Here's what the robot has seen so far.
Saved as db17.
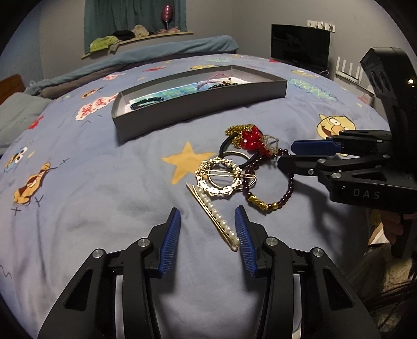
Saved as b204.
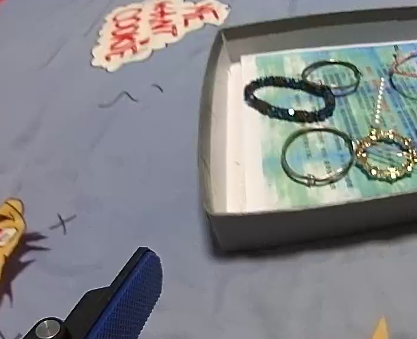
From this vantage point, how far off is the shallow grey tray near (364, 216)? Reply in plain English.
About 6.6 in.
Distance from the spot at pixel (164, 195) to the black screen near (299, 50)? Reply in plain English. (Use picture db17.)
Somewhere around 70.2 in.
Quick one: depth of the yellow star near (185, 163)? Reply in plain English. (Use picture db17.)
Around 5.9 in.
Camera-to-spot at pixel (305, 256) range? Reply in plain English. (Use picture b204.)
It's roughly 7.1 in from the lens.
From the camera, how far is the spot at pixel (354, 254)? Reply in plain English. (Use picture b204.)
Close to 6.9 in.
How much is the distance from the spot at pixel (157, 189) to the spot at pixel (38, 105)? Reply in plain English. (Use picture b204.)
That's roughly 6.8 in.
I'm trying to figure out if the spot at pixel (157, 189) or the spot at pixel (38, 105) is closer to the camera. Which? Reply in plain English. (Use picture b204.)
The spot at pixel (157, 189) is closest.
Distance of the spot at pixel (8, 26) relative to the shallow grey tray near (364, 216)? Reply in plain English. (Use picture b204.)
~21.2 in
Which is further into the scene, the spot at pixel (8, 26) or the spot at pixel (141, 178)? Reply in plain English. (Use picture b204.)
Probably the spot at pixel (8, 26).
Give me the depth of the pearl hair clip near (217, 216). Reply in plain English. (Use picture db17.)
Somewhere near 4.5 in.
